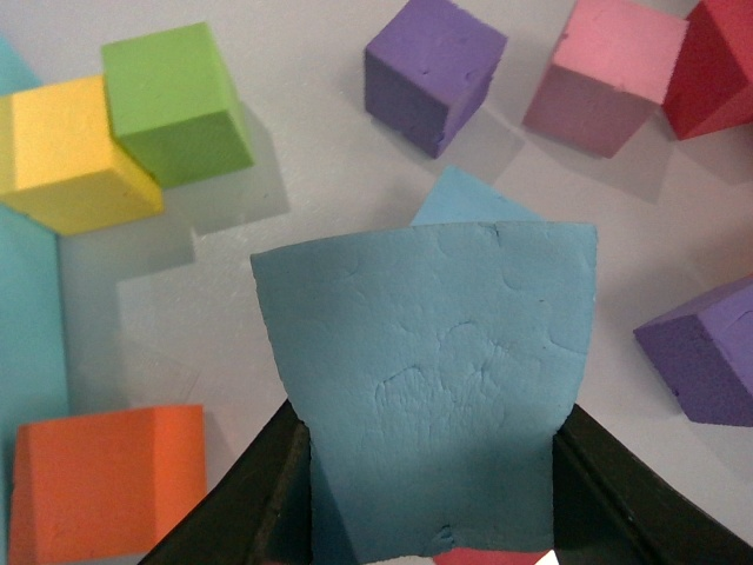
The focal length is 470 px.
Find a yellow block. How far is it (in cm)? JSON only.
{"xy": [72, 152], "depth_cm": 23.5}
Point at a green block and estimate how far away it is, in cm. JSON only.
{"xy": [177, 107], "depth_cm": 24.1}
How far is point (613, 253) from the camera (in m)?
0.292
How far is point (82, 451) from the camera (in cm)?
19.9
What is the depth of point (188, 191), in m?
0.300
